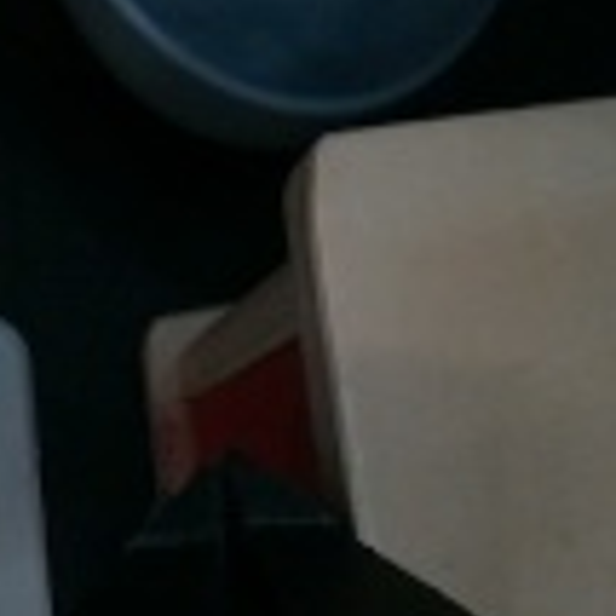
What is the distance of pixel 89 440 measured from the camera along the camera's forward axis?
224mm

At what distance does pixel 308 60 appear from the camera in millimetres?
252

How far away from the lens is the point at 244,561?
0.12 m

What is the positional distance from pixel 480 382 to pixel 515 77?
0.593ft

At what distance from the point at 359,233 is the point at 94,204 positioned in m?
0.13

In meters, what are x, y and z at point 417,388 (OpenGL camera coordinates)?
(0.015, -0.008, -0.126)

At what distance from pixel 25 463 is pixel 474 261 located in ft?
0.43

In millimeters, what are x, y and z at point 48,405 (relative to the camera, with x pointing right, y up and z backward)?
(-66, -18, -222)

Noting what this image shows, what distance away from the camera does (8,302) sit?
0.22 meters

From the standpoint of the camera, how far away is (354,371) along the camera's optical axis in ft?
0.40

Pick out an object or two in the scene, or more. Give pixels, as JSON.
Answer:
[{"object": "box", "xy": [595, 417]}]

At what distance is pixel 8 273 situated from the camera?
0.731 feet

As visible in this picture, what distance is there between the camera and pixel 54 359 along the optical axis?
224 mm

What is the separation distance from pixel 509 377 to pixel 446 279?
14 mm

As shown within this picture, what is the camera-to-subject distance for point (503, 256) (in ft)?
0.44
